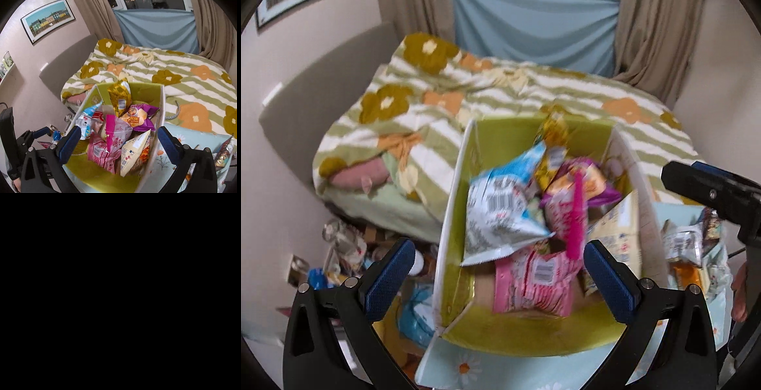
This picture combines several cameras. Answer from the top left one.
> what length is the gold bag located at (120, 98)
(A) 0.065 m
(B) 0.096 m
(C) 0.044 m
B
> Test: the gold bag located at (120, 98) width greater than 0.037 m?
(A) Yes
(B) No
A
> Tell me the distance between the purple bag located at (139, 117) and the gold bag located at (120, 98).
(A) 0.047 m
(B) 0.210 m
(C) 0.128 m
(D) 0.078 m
D
